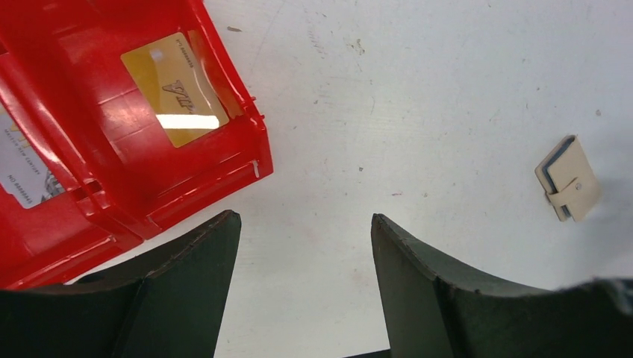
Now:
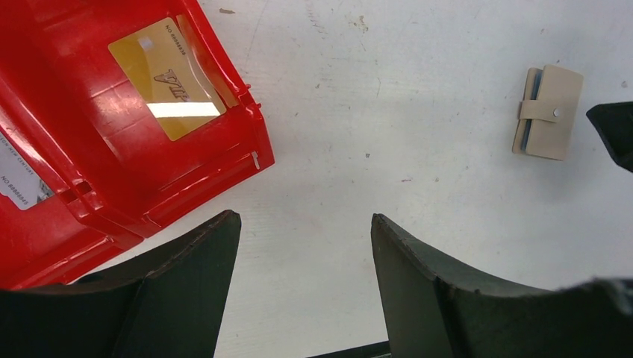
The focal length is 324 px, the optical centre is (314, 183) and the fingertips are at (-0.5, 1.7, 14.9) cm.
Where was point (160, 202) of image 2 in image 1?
[162, 205]
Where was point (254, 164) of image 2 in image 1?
[254, 172]
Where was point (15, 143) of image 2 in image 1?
[31, 142]
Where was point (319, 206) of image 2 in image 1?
[314, 216]
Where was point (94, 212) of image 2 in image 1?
[101, 211]
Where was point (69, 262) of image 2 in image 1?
[68, 262]
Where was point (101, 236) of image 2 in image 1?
[105, 236]
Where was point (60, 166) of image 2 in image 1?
[73, 165]
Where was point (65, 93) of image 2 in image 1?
[77, 98]
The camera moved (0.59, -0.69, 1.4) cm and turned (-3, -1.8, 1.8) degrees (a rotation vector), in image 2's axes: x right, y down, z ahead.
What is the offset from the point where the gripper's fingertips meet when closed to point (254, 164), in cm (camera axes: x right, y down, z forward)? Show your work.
In image 1: (254, 172)
Lens distortion: small
Corrected for the turn = (254, 172) rotated by (3, 1.8, -1.8) degrees = (264, 157)
Parallax in x = 264 - 254 = 10 px
Pixels from centre = 264 - 314 = -50 px
Depth = (focal length * move right - pixels from centre * move ahead) / parallax = (324 * 0.59 - (-50) * 1.4) / 10 = (191.16 - (-70)) / 10 = 261.16 / 10 = 26.1 cm
Right of the camera = (x - centre x) * depth / focal length = (254 - 314) * 26.1 / 324 = -4.8 cm
Down from the camera = (y - centre y) * depth / focal length = (164 - 183) * 26.1 / 324 = -1.5 cm
Offset = (right, down, depth) - fingertips = (-4.8, -1.5, 26.1) - (-0.5, 1.7, 14.9) = (-4.3, -3.2, 11.2) cm
Would closing now pinch that exact spot? no
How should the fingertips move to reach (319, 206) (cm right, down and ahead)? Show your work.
In image 1: (314, 216)
Lens distortion: small
Corrected for the turn = (314, 216) rotated by (3, 1.8, -1.8) degrees = (325, 199)
Parallax in y = 199 - 206 = -7 px, too small to triangulate
Depth: about 32.9 cm
Right of the camera = (x - centre x) * depth / focal length = (319 - 314) * 32.9 / 324 = 0.5 cm
Down from the camera = (y - centre y) * depth / focal length = (206 - 183) * 32.9 / 324 = 2.3 cm
Offset = (right, down, depth) - fingertips = (0.5, 2.3, 32.9) - (-0.5, 1.7, 14.9) = (1.0, 0.6, 18.0) cm
Would closing now pinch that exact spot? no
